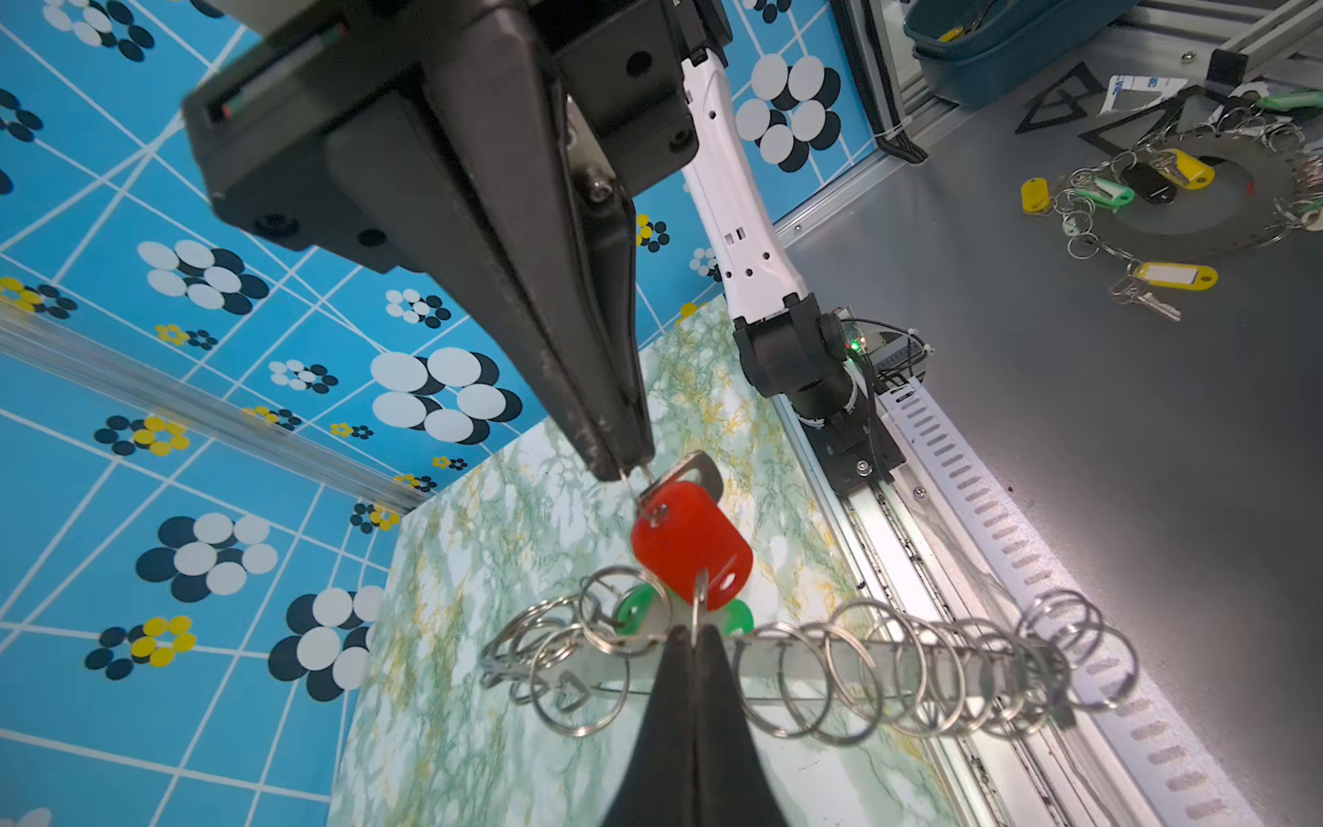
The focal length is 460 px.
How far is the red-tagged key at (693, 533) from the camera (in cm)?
11.0
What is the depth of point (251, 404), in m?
0.711
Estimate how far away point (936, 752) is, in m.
0.310
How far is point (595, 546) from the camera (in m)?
0.566
